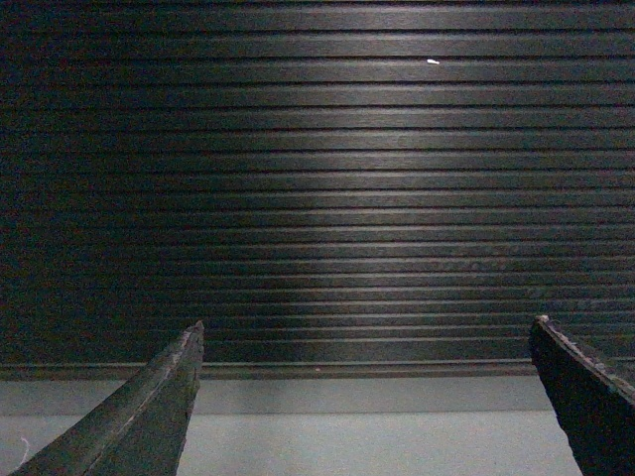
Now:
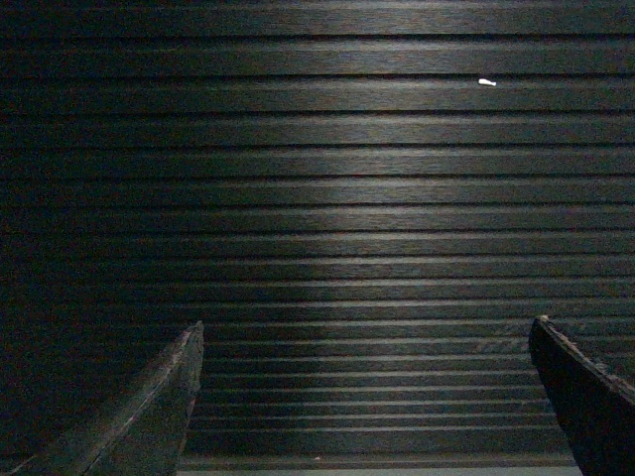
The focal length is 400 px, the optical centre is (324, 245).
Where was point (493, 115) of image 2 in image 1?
[439, 85]
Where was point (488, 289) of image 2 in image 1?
[444, 219]
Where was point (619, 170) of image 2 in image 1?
[530, 125]
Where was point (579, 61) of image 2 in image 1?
[495, 47]
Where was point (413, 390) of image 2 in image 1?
[391, 306]
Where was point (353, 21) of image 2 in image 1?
[340, 20]
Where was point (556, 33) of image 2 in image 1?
[477, 28]
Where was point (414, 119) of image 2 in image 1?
[384, 88]
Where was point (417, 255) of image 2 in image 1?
[390, 192]
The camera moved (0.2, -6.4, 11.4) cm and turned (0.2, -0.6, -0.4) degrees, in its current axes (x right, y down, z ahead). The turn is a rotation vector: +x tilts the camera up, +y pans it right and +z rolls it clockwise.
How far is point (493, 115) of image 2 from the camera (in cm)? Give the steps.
Match in image 1: (439, 85)
Lens distortion: small
Without the rotation = (439, 85) rotated by (-0.2, 0.6, 0.4) degrees = (444, 87)
Disparity in x = 444 - 493 = -49 px
Pixels from centre = 444 - 324 = 120 px
Depth = (focal length * move right - pixels from centre * move ahead) / disparity = (400 * 0.2 - 120 * 11.4) / (-49) = (80 - 1368) / (-49) = -1288 / (-49) = 26.3 cm
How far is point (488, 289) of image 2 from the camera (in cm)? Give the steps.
Match in image 1: (444, 219)
Lens distortion: small
Without the rotation = (444, 219) rotated by (-0.2, 0.6, 0.4) degrees = (449, 221)
Disparity in y = 221 - 289 = -68 px
Pixels from centre = 221 - 245 = -24 px
Depth = (focal length * move down - pixels from centre * move ahead) / disparity = (400 * (-6.4) - (-24) * 11.4) / (-68) = (-2560 - (-273.6)) / (-68) = -2286.4 / (-68) = 33.6 cm
